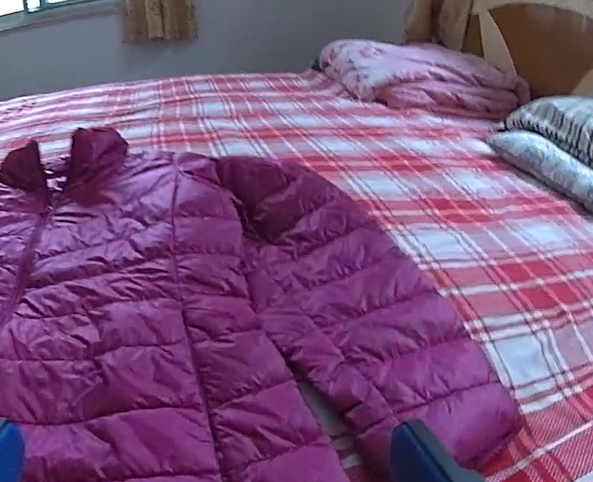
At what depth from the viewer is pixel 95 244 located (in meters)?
0.376

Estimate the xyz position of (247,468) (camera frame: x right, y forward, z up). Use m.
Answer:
(-0.022, 0.211, -0.119)

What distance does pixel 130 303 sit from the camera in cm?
30.0

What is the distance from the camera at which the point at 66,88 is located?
202.7 centimetres

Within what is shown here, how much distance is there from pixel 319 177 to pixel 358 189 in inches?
4.64

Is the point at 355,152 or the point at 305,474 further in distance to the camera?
the point at 355,152

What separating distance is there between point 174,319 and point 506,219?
1.381ft

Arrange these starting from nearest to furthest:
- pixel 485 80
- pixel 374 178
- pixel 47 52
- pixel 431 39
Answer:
pixel 374 178
pixel 485 80
pixel 431 39
pixel 47 52

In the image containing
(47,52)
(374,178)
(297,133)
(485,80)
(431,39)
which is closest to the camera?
(374,178)

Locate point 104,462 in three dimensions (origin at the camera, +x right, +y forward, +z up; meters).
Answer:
(-0.098, 0.197, -0.117)

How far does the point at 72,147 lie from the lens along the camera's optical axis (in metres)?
0.491

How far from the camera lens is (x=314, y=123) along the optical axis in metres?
0.846

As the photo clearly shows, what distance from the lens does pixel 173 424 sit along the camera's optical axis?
0.226m

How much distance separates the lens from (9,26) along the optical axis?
1.798 metres

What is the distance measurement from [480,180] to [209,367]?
0.532 m

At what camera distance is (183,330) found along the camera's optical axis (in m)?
0.286

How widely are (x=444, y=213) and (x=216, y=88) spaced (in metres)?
0.898

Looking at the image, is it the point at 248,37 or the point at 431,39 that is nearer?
the point at 431,39

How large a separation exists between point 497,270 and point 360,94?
0.777m

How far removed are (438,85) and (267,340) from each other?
970 mm

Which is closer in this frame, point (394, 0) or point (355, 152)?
point (355, 152)

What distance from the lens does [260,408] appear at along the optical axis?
0.245 meters

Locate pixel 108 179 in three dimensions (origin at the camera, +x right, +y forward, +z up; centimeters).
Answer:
(-22.0, 49.3, 7.8)
